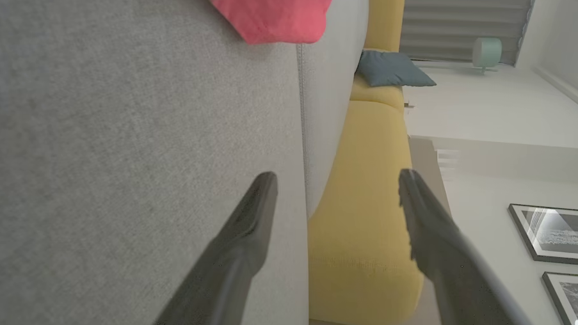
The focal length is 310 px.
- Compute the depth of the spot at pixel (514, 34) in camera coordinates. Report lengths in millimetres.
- 3168 millimetres
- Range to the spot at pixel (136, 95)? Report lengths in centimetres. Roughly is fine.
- 15 centimetres
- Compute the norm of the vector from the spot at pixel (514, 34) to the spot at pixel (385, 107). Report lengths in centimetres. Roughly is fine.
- 281 centimetres
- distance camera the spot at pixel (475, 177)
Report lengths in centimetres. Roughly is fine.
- 202 centimetres
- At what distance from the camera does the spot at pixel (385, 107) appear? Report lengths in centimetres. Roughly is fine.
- 164 centimetres
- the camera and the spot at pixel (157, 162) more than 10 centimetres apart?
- yes
